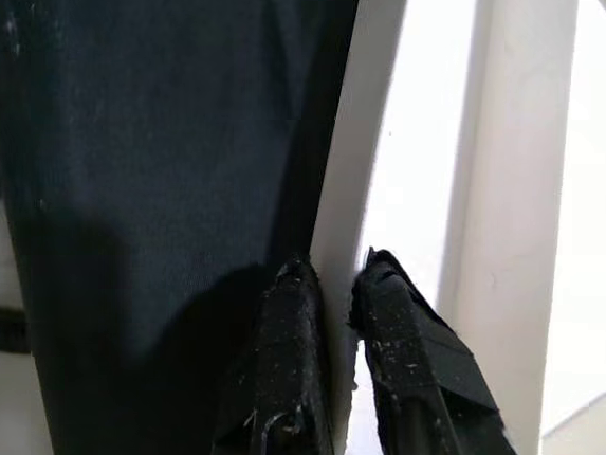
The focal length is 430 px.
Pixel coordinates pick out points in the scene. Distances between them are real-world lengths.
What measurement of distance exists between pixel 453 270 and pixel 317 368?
0.103 m

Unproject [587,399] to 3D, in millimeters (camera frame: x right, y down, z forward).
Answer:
(152, 92, 226)

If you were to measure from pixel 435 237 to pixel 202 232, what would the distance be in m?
0.084

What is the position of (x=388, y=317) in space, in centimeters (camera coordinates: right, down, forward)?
(1.5, 1.5, 7.3)

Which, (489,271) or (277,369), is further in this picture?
(489,271)

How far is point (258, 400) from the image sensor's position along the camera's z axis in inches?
2.42

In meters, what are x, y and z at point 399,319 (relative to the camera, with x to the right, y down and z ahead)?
(0.016, 0.015, 0.072)

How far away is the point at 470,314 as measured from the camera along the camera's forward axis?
155 millimetres

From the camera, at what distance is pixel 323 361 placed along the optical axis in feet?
0.261

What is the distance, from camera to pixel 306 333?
71mm

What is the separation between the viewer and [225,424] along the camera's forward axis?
0.063m

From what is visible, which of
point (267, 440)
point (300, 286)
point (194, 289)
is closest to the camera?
point (267, 440)

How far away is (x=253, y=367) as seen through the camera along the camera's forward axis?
0.066 meters

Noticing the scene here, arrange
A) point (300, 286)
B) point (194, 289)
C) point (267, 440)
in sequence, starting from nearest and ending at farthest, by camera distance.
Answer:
1. point (267, 440)
2. point (300, 286)
3. point (194, 289)

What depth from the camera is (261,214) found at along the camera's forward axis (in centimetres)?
13.0

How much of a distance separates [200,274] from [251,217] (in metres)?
0.023

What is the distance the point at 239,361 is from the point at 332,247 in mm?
36

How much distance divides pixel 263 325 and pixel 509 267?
10.9 cm

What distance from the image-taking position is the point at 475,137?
17.4 centimetres

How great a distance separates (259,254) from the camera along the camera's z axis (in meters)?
0.128

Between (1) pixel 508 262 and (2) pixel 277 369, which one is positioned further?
(1) pixel 508 262

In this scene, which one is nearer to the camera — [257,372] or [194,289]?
[257,372]
